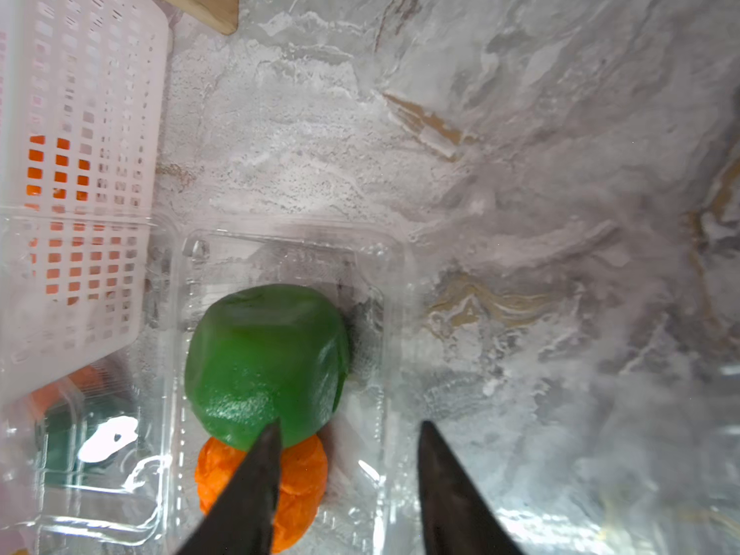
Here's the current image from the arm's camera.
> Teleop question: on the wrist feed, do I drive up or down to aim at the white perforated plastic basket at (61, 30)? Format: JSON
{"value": "up"}
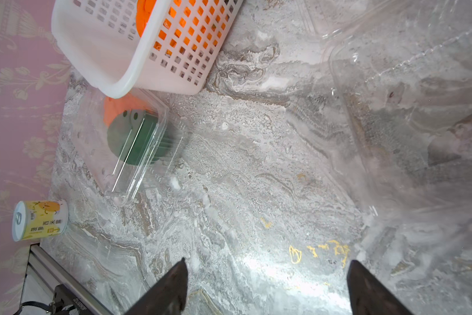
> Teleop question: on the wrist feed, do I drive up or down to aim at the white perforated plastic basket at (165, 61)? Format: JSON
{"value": "up"}
